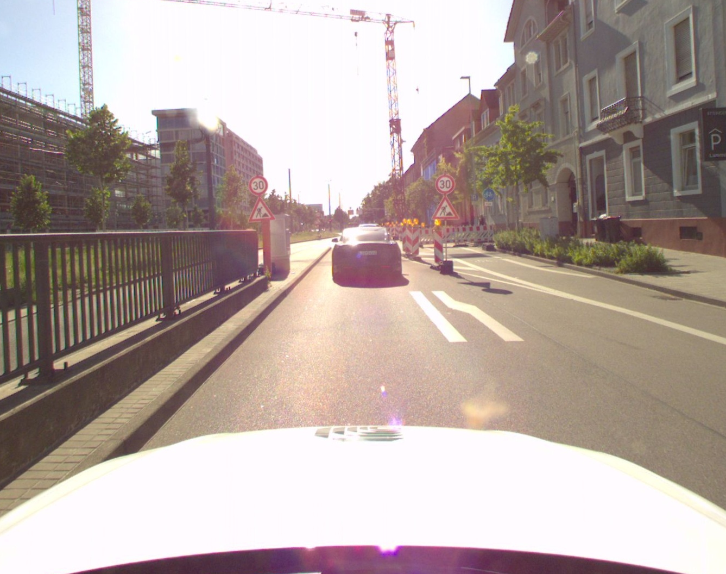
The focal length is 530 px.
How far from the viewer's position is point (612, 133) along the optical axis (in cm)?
2138

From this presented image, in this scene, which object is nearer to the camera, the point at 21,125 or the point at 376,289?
the point at 376,289

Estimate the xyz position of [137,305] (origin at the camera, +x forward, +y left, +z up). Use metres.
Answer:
(5.29, 2.28, -0.17)

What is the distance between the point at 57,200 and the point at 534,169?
236 ft

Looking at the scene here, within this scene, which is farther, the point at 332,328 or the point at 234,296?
the point at 234,296

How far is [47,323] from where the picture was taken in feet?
12.3

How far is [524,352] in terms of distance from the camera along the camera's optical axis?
6.39 meters

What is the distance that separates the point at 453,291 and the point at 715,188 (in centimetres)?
1054

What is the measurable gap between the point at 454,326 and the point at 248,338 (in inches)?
120

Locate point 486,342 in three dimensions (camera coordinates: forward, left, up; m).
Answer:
(7.01, -1.59, -0.68)

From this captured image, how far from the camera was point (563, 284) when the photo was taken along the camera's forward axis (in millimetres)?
12677

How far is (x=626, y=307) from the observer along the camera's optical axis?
30.9ft

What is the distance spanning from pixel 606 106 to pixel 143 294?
22.9 meters

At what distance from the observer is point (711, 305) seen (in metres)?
9.67

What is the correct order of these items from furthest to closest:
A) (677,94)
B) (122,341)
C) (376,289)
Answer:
(677,94) > (376,289) > (122,341)

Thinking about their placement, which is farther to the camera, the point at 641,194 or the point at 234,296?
the point at 641,194

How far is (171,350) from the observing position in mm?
5680

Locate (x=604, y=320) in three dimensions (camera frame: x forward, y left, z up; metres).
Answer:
(8.30, -3.69, -0.49)

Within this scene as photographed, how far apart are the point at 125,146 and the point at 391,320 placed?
14031 millimetres

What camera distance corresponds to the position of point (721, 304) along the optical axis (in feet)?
32.0

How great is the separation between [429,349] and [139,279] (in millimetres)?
3448

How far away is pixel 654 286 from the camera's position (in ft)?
38.8

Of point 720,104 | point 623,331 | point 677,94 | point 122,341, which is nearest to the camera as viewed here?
point 122,341
